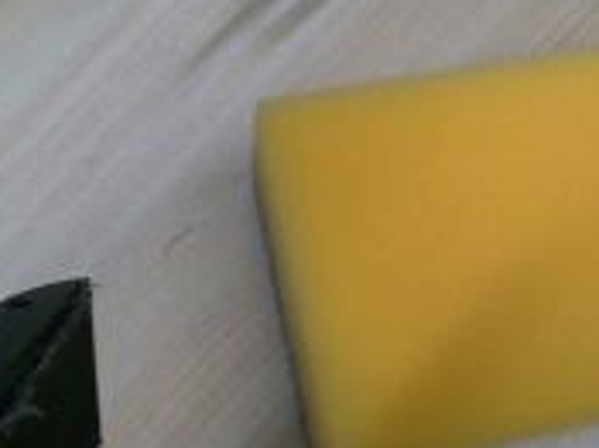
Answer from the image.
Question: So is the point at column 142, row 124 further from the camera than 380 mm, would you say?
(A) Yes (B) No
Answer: B

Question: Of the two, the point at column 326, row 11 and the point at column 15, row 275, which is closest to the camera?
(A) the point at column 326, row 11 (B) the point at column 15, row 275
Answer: B

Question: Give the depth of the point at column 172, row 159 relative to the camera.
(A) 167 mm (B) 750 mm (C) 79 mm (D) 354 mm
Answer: A

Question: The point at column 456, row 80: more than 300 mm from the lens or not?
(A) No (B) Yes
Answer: A

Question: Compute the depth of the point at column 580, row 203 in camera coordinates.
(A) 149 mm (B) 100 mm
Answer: A

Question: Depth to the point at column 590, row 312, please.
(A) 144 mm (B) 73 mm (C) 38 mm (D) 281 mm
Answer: A

